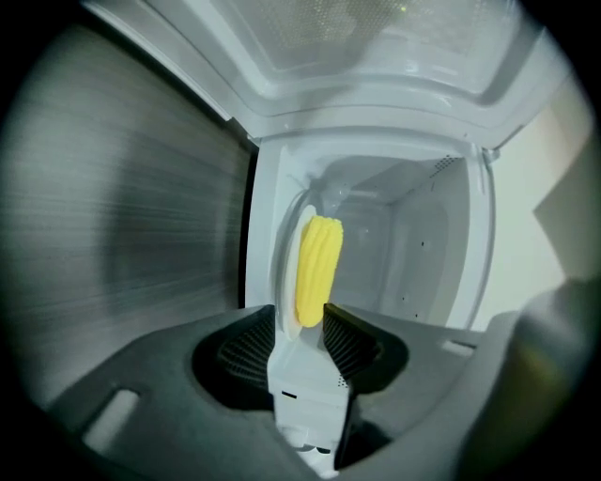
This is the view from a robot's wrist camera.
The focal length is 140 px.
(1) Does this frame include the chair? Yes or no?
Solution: no
